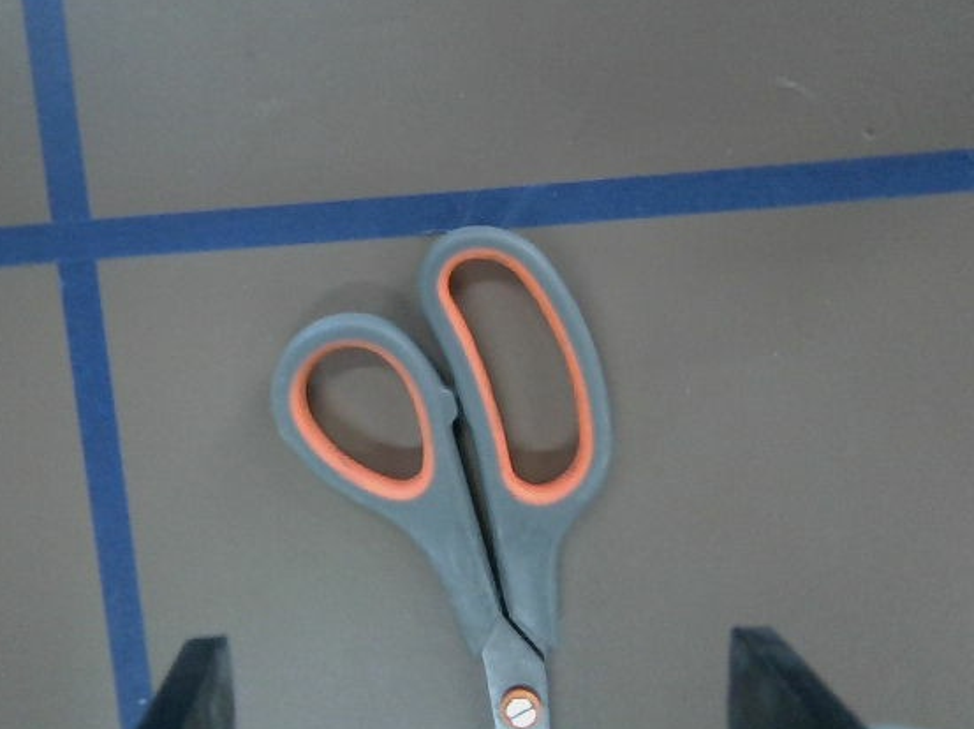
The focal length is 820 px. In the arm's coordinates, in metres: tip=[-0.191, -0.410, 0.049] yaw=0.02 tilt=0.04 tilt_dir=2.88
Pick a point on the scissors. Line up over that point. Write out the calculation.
Scissors: at (502, 592)
Spot straight below the gripper: (469, 573)
Gap right in the image ≈ 0.009 m
Gap up in the image ≈ -0.005 m
Image right, in the arm's axes = (cos(yaw), sin(yaw)) = (cos(0.02), sin(0.02)) = (1.000, 0.020)
Image up, in the arm's axes = (-sin(yaw), cos(yaw)) = (-0.020, 1.000)
Move = gap right × image right + gap up × image up = 0.009 × (1.000, 0.020) + (-0.005) × (-0.020, 1.000) = (0.009, -0.005) m
New position = tip + move = (-0.191, -0.410) + (0.009, -0.005) = (-0.182, -0.415) m
Length of the move = √(0.009² + (-0.005)²) = 0.010 m
Lined up already (within 0.02 m)? 0.010 < 0.02, so yes
